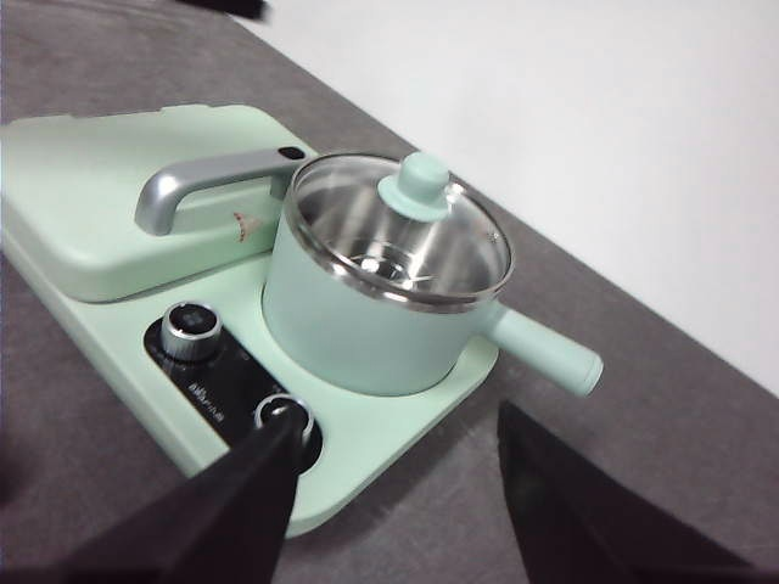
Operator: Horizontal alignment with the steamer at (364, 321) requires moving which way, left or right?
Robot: left
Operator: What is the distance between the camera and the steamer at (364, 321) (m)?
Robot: 0.320
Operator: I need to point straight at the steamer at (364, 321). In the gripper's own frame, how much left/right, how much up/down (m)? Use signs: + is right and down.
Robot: -0.021, 0.061
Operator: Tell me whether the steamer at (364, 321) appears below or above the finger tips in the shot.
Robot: above
